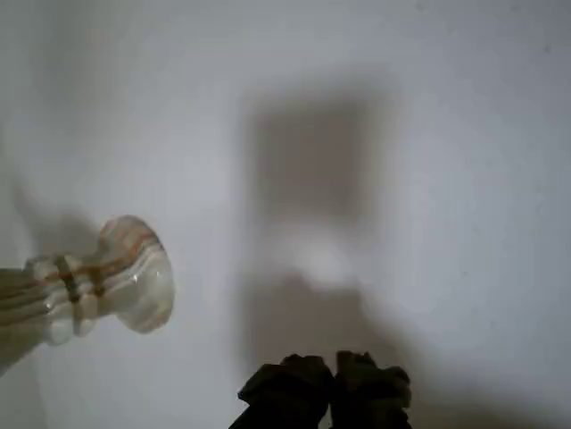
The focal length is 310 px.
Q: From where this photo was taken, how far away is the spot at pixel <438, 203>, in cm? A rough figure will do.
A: I'd say 11 cm.
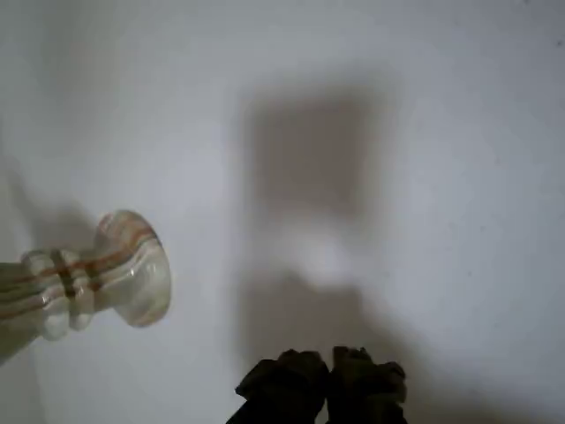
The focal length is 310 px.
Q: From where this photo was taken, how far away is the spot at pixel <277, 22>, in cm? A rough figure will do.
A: I'd say 12 cm.
